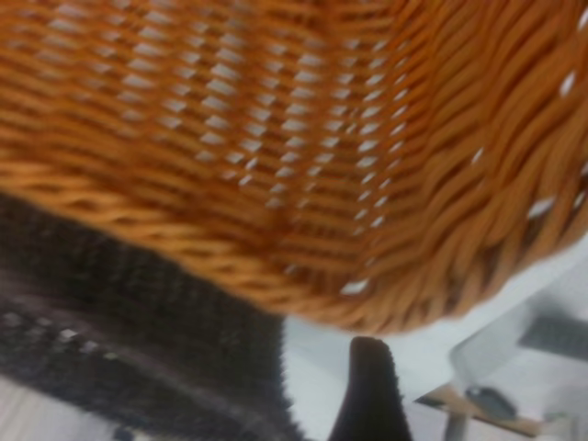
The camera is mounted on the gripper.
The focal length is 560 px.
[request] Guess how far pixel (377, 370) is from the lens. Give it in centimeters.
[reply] Depth: 10.2 centimeters.
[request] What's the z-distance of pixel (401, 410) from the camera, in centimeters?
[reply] 8.9 centimeters from the camera.
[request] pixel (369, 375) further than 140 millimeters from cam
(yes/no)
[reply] no
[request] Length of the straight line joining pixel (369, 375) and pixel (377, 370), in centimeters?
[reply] That's roughly 0.2 centimeters.
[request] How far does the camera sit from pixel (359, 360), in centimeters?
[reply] Its depth is about 11.0 centimeters.
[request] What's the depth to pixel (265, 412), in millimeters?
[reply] Depth: 295 millimeters.
